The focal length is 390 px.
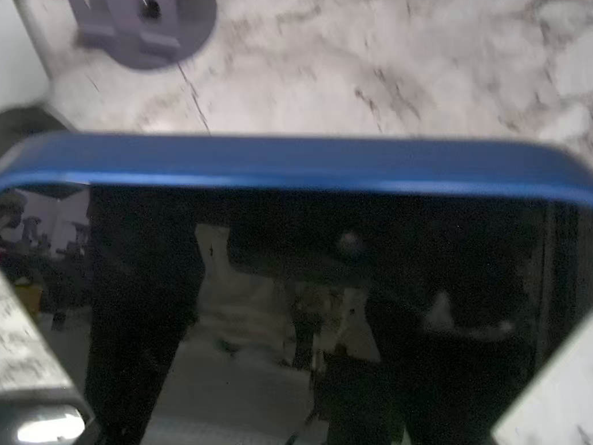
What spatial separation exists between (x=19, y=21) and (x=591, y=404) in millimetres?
449

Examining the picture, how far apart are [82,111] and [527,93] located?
0.300 m

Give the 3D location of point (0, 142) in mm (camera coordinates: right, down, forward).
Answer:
(-190, -48, 223)

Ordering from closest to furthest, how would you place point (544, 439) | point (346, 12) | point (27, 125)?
point (27, 125), point (346, 12), point (544, 439)

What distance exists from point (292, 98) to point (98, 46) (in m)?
0.132

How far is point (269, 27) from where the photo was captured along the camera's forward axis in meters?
0.251

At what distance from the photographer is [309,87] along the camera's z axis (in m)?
0.257

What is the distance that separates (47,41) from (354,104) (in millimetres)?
207

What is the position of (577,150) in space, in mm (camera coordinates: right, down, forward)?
(190, -47, 286)

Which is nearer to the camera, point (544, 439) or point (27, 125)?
point (27, 125)

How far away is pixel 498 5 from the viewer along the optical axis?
10.74 inches

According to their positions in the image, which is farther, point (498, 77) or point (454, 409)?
point (498, 77)

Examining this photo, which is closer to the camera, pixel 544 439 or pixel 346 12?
pixel 346 12

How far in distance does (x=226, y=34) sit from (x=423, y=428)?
0.784 ft

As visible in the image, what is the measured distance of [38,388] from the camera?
0.790 feet

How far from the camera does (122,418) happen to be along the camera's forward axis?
0.082 m

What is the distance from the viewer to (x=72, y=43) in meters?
0.233

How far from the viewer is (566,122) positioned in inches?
11.16

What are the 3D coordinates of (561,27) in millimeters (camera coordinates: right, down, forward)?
(179, -126, 280)

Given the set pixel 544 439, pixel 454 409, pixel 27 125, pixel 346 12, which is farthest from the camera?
pixel 544 439

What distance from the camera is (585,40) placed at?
11.13 inches

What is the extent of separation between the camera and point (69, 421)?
0.239 m

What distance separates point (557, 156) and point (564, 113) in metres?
0.285
